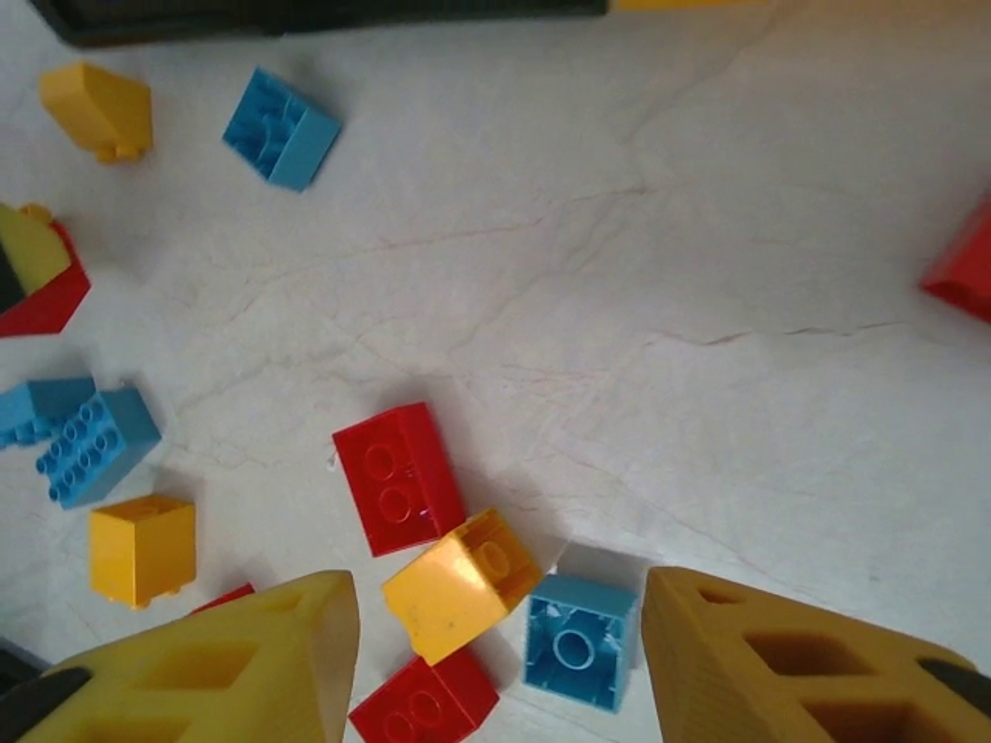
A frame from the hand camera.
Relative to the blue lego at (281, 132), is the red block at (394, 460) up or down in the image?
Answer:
down
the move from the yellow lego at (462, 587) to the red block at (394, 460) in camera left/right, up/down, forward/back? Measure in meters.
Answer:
left 0.025, up 0.038, forward 0.020
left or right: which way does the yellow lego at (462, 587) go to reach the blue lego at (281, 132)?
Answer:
left
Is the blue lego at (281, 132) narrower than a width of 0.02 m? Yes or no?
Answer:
No
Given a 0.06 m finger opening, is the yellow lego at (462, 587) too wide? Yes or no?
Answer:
No
